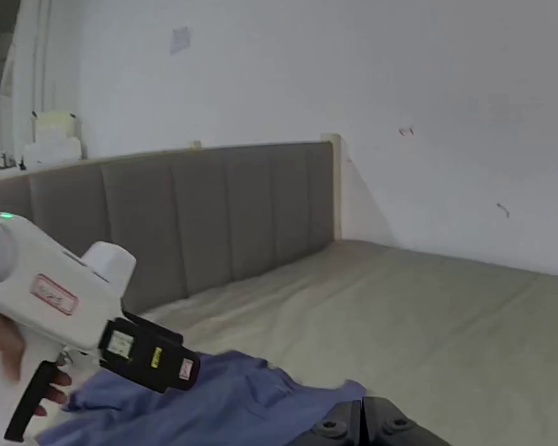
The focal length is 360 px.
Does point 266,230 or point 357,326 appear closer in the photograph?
point 357,326

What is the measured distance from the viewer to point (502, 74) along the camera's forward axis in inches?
32.68

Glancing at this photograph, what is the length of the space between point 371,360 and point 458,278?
43.5 cm

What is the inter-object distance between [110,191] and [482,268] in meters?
0.97

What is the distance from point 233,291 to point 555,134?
958 millimetres

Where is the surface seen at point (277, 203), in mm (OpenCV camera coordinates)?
(-6, -59, 1063)

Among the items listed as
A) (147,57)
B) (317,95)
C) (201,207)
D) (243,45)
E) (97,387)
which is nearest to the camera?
(97,387)

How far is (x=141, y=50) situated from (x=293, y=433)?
253.1 centimetres

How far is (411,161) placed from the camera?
3.584 ft

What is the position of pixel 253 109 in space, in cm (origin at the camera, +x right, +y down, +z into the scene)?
(-12.4, -49.8, 155.7)

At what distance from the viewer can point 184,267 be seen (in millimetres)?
863

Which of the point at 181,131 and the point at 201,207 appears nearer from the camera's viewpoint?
the point at 201,207

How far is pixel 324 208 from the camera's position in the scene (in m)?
1.23

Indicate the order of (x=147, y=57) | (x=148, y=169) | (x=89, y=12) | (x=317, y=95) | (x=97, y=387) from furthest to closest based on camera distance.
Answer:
(x=89, y=12) > (x=147, y=57) > (x=317, y=95) > (x=148, y=169) > (x=97, y=387)

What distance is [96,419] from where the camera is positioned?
433mm

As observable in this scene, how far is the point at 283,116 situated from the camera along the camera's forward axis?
1.44 meters

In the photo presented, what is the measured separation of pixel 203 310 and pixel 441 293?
0.56 meters

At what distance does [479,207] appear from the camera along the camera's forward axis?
0.96 m

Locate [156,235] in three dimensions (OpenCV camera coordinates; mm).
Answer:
(-281, 26, 808)

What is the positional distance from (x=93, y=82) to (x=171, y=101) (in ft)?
4.92

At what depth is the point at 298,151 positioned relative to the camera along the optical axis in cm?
111.0

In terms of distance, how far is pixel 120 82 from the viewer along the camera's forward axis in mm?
2516

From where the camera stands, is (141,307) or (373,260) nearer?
(141,307)
